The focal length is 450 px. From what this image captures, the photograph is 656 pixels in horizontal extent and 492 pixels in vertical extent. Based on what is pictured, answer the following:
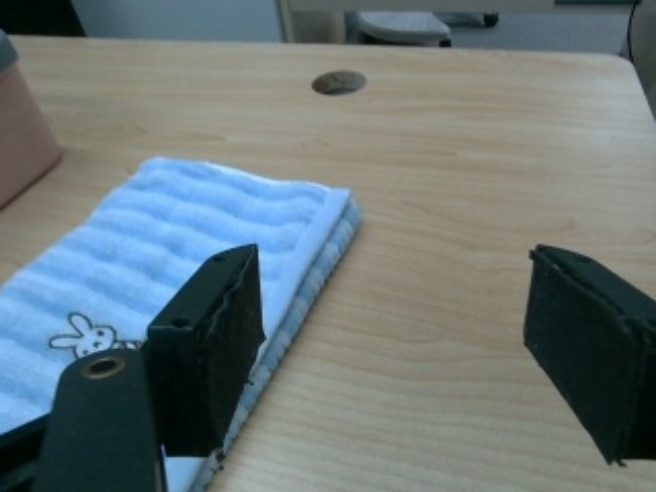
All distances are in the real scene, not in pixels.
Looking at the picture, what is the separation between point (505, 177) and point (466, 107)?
0.093 m

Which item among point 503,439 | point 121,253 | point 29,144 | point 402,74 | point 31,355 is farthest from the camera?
point 402,74

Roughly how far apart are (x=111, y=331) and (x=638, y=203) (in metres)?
0.290

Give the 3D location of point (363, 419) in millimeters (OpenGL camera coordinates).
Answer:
(15, -70, -180)

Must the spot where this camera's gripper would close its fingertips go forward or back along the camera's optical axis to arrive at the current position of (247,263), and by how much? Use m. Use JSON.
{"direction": "back", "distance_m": 0.020}

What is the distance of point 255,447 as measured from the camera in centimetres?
17.8

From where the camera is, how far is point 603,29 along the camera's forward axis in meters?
1.730

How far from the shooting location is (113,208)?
272mm

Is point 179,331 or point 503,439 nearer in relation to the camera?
point 179,331

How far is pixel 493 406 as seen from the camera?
0.177 m

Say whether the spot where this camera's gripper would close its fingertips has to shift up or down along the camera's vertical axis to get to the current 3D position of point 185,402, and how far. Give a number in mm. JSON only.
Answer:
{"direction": "down", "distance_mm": 18}

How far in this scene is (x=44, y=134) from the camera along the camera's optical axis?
1.094 feet

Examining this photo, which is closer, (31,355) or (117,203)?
(31,355)

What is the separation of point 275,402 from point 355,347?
4.3cm

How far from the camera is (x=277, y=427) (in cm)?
18.2

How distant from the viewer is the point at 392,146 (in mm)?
317

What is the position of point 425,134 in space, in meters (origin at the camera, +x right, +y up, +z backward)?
(0.072, 0.082, -0.324)

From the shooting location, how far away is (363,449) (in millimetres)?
172

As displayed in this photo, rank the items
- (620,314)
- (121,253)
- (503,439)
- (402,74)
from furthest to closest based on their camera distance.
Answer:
(402,74) → (121,253) → (503,439) → (620,314)

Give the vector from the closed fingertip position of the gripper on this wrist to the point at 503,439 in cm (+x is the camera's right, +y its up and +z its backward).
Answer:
(5.2, -6.8, -5.5)

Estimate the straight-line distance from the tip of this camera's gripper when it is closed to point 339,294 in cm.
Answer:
11.8

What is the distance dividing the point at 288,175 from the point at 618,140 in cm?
22.7

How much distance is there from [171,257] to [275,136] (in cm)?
14.3

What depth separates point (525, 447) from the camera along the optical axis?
0.537 ft

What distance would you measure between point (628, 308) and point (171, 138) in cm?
35.2

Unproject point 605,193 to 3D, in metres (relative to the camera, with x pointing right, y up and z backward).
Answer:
(0.167, 0.031, -0.257)

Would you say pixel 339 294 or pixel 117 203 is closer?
pixel 339 294
